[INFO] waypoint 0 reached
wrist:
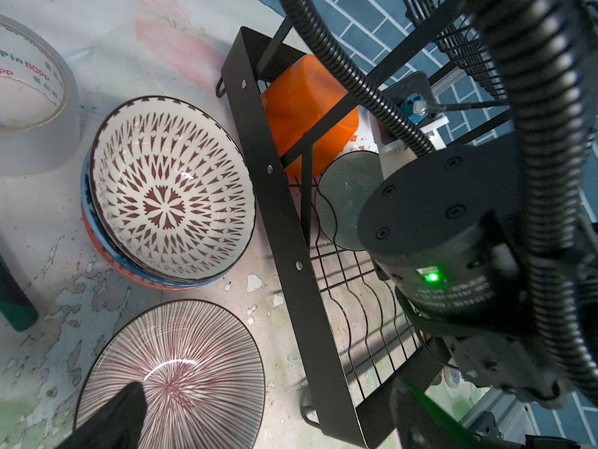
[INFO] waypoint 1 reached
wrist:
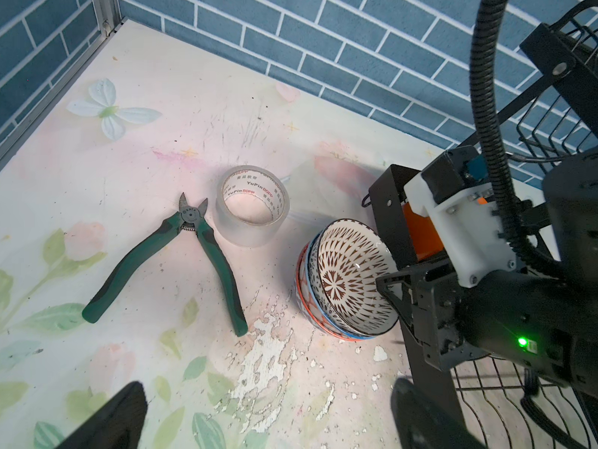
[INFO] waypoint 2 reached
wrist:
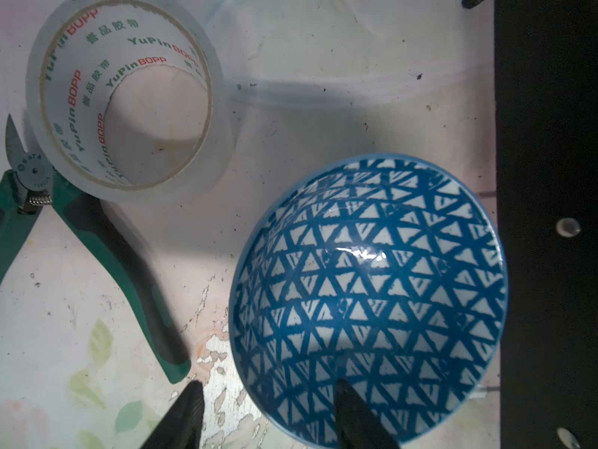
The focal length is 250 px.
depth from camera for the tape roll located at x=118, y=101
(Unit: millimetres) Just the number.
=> 153
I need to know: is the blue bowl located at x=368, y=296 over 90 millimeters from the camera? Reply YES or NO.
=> YES.
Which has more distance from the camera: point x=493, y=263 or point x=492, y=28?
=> point x=492, y=28
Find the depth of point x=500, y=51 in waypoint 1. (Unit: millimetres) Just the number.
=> 529
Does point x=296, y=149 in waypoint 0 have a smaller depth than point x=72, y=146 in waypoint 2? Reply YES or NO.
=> NO.
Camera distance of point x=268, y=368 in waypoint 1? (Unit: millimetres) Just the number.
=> 264
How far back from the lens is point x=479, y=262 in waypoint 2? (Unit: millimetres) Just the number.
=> 121
